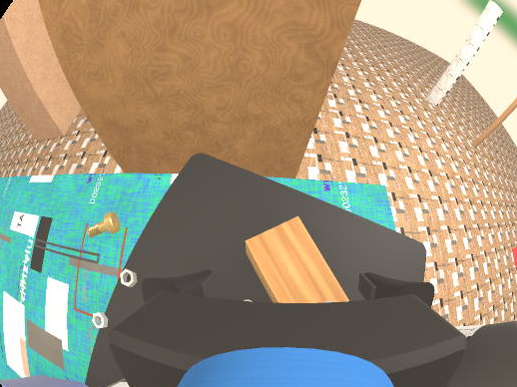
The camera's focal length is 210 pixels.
Prompt: In gripper-forward terms, how far away is point (309, 219) from the tips?
A: 3.4 cm
B: 2.3 cm
C: 5.1 cm
Response: C

Prompt: Measured only along the gripper's pointing direction, how far away from the fingertips is point (337, 23)?
A: 35.7 cm
B: 8.1 cm
C: 17.0 cm
Response: C

Prompt: Do the fingers need to come up or go down in the wrist cam's view to aim at the nut near (97, 320)?
A: up
B: down
Response: B

Prompt: Tell me which is closer to the gripper: the nut near (125, 275) or the bolt.
A: the nut
B: the bolt
Response: A

Prompt: how far sideways is the block from the tool tip
Measure in centimetres.
Response: right 0.3 cm

Prompt: In the eye-in-hand camera, how far vertically is the bottle from the gripper's approach line? Measure in centimetres.
Response: down 0.6 cm

Prompt: left or right to line up w/ the nut near (97, 320)?
A: left
B: right
Response: A

